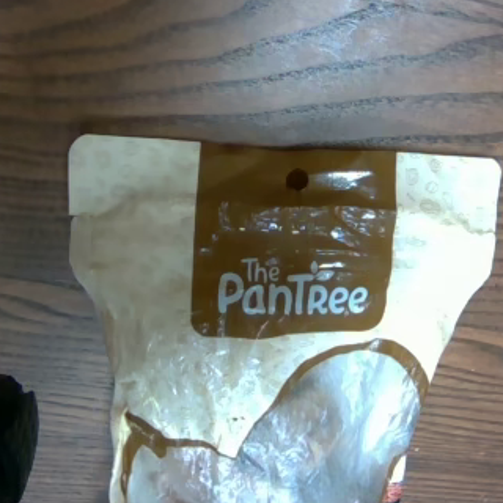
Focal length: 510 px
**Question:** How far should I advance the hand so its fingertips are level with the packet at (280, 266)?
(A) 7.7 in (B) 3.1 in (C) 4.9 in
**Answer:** B

